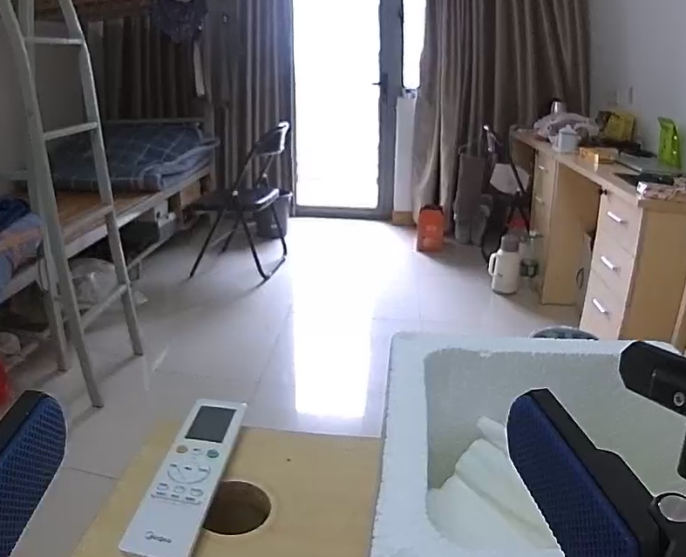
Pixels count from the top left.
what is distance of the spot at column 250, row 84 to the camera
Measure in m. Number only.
3.354
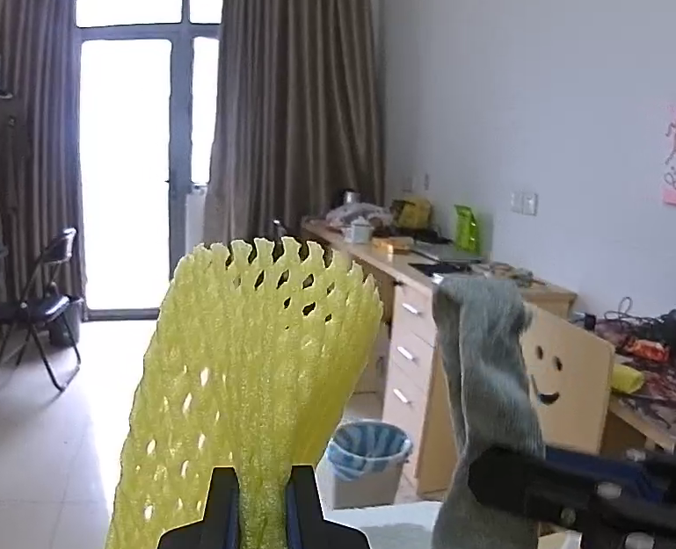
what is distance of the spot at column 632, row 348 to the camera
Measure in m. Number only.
1.153
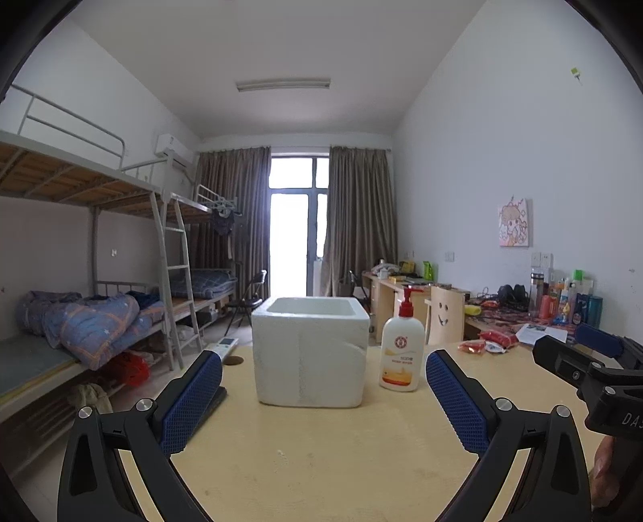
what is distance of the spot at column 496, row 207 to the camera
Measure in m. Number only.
1.396
